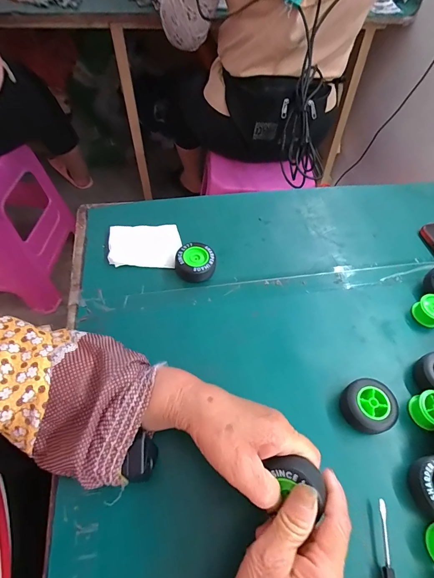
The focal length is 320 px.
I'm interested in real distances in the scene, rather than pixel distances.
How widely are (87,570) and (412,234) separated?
0.53 m

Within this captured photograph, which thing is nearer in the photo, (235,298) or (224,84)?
(235,298)

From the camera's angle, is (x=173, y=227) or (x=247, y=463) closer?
(x=247, y=463)

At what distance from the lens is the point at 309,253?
440mm

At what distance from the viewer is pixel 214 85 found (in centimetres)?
81.1

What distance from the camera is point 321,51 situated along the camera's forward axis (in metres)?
0.65

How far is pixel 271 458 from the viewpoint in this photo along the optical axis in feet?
0.80

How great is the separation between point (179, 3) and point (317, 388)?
0.73 m

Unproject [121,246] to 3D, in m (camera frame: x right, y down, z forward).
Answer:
(-0.121, -0.053, 0.410)

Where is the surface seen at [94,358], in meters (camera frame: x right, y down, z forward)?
(-0.103, 0.058, 0.273)

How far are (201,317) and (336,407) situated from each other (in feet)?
0.56

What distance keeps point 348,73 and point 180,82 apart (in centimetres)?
61.4

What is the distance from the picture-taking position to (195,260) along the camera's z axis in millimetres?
396

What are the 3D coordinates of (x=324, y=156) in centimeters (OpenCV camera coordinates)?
(47.2, -58.6, 143.1)

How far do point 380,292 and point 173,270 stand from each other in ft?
0.86

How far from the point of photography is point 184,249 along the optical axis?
1.312 ft

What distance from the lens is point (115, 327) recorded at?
360 millimetres

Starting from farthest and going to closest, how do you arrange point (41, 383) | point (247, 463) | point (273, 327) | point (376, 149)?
point (376, 149), point (273, 327), point (41, 383), point (247, 463)

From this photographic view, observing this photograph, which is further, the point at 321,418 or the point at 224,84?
the point at 224,84

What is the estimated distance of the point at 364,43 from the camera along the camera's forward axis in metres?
1.09

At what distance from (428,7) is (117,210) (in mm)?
1166

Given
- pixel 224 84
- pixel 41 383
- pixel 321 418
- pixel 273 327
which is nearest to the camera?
pixel 41 383

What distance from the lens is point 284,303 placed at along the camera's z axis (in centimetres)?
39.7
